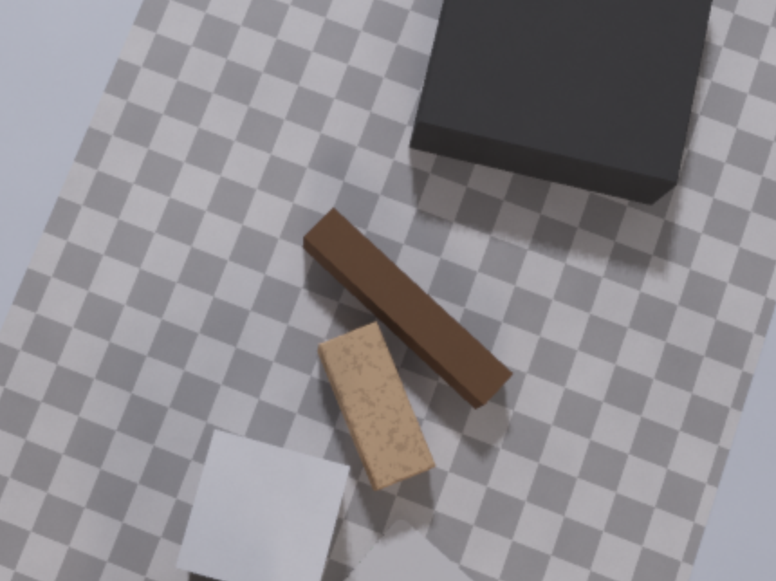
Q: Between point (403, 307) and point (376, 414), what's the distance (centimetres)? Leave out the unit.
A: 4
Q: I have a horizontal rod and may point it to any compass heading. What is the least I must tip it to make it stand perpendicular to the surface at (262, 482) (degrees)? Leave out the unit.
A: 90
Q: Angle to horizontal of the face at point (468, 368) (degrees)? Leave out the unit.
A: 0
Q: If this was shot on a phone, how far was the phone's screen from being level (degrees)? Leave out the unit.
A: 13
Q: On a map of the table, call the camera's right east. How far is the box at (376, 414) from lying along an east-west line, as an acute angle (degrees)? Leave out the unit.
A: 67
